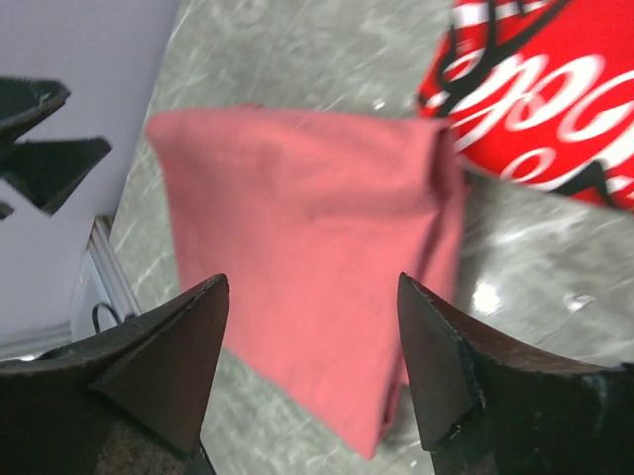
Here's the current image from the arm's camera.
[request] Which sits in front relative to the camera, the spot at pixel 145,243 or the spot at pixel 33,171?
[reply] the spot at pixel 33,171
[request] Please tell me the depth of the spot at pixel 113,190 as seen from the camera. In mm, please.
[reply] 636 millimeters
[request] Depth difference? the spot at pixel 339,273 vs. the spot at pixel 405,324. In mm, please.
[reply] 156 millimeters
[request] Is the spot at pixel 360,215 nearer the camera than the spot at pixel 561,145, or is it the reverse?
[reply] the spot at pixel 561,145
[request] how far between the spot at pixel 561,145 and the spot at pixel 405,324
In mm, please.
[reply] 117 millimeters
[request] How far does the spot at pixel 145,243 sit from the spot at pixel 33,171 (mm)?
[reply] 236 millimeters
